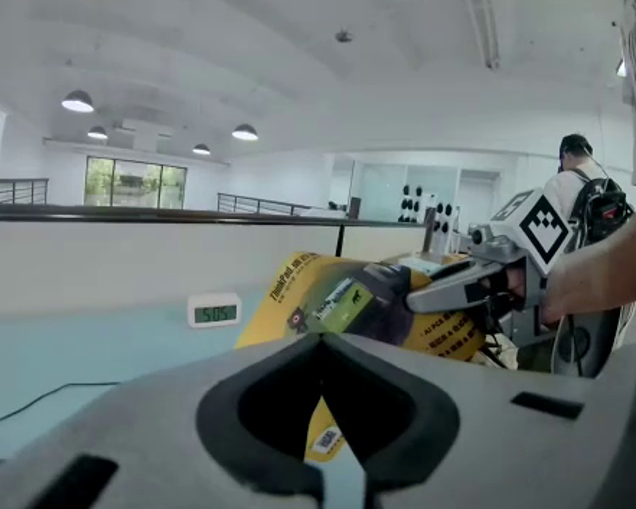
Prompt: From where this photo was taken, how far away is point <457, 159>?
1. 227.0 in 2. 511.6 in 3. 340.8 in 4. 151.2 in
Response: 4. 151.2 in

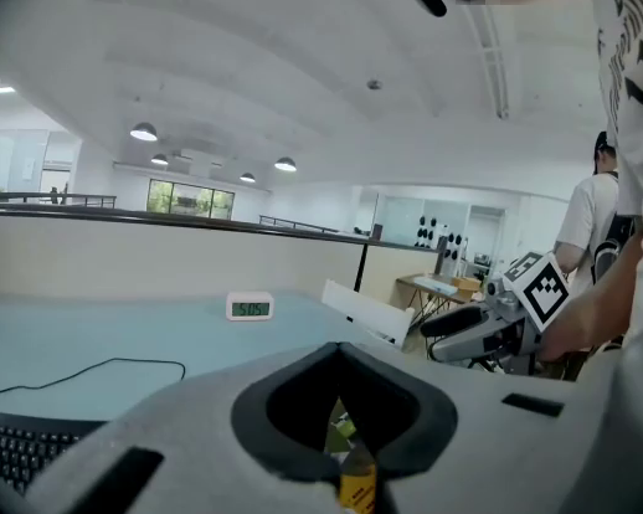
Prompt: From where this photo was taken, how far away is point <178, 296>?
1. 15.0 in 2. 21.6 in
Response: 2. 21.6 in

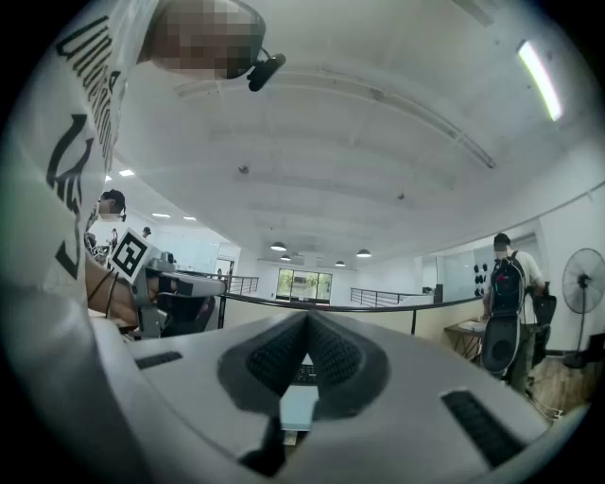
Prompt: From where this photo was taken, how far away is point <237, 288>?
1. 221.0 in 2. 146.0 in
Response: 1. 221.0 in

